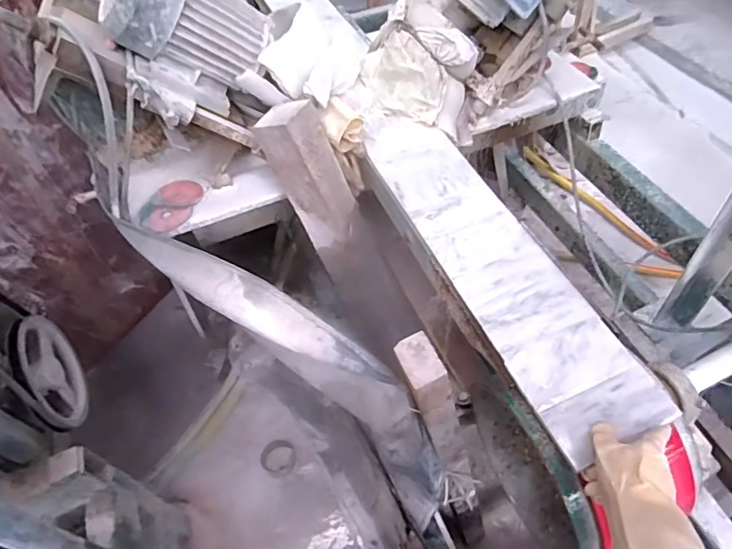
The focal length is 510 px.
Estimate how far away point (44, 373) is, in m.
0.88
